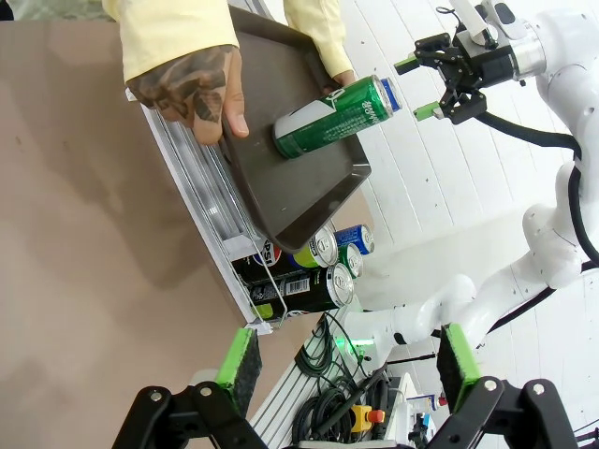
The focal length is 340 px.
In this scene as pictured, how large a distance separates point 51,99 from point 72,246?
0.551 feet

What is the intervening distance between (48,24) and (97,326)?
0.370 meters

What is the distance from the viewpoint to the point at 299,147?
0.390 meters

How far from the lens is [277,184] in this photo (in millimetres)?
382

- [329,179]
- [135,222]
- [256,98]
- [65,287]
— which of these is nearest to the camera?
[65,287]

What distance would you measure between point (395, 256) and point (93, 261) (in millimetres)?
1955

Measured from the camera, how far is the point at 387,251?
2.094 m

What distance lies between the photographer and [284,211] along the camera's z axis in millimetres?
383

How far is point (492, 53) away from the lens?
13.86 inches

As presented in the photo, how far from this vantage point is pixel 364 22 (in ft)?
5.515

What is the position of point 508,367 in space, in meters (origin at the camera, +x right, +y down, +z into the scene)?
(1.285, 0.846, 1.676)

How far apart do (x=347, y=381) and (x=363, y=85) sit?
32.54 inches

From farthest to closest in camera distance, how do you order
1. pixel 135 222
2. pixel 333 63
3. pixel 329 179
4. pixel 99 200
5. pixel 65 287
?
pixel 333 63
pixel 329 179
pixel 135 222
pixel 99 200
pixel 65 287

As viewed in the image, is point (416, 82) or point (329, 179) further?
point (416, 82)

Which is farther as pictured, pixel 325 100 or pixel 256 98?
pixel 256 98

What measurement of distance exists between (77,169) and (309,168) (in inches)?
11.52

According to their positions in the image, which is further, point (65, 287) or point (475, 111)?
point (475, 111)

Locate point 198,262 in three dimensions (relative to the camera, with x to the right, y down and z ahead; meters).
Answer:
(-0.128, 0.043, 0.421)

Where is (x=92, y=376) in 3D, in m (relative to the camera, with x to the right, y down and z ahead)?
(-0.196, 0.141, 0.259)

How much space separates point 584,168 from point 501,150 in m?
1.407

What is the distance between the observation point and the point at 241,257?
44.0 cm

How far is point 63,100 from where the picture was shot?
298mm

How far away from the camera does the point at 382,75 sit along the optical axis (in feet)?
5.773
